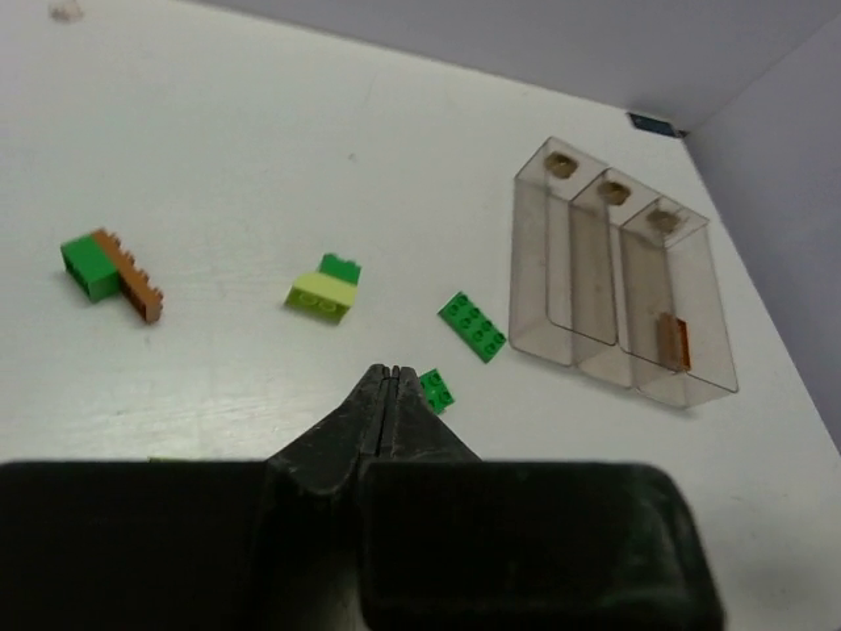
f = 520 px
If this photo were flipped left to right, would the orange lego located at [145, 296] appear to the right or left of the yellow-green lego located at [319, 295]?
right

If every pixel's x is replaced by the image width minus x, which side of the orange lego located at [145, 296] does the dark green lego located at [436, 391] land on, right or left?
left

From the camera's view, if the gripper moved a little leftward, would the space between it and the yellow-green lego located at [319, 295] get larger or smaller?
smaller

